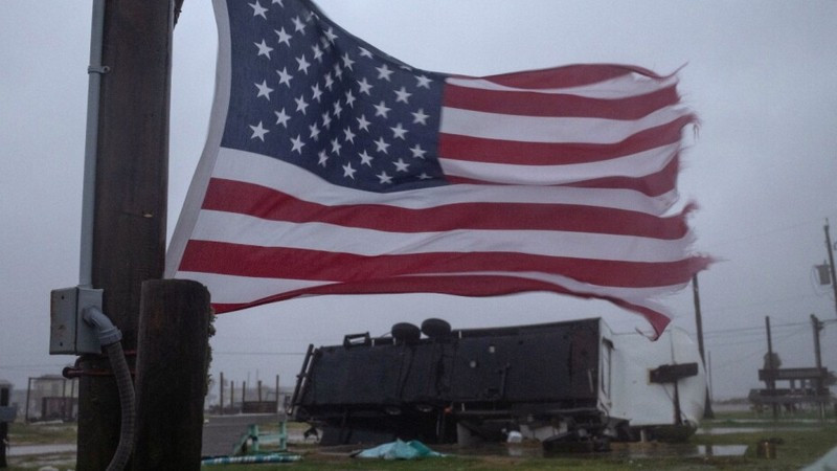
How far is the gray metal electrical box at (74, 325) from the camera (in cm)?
352.5
